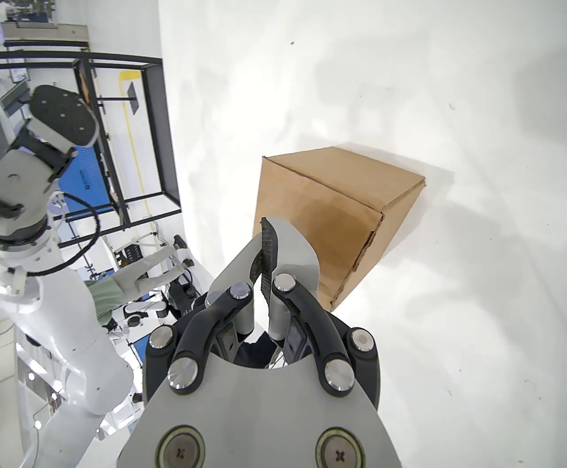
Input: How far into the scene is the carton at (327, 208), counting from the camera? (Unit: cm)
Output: 11.5 cm
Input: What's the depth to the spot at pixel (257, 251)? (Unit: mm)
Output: 112 mm
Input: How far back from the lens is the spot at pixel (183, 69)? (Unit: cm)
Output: 30.6 cm
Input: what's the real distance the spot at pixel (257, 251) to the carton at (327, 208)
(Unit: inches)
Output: 1.8 in
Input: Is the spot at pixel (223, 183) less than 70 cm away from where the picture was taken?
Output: Yes
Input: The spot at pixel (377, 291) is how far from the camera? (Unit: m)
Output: 0.197 m
